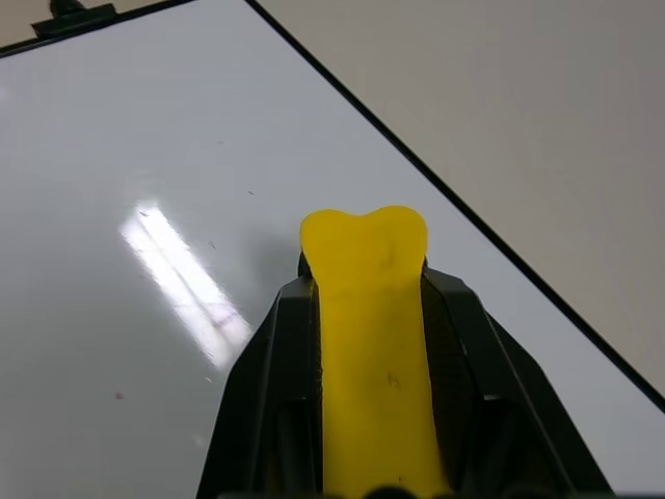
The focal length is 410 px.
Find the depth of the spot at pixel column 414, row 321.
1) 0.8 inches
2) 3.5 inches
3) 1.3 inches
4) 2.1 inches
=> 2)
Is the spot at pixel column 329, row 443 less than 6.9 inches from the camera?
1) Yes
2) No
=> 1)
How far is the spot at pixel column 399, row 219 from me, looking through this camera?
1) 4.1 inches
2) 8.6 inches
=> 1)
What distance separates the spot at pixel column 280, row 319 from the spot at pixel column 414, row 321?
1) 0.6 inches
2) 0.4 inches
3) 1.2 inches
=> 3)
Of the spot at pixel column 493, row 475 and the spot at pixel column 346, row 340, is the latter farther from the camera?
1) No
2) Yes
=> 2)
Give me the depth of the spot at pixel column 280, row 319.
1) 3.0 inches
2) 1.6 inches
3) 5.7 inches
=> 1)
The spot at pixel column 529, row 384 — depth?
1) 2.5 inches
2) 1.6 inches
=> 1)
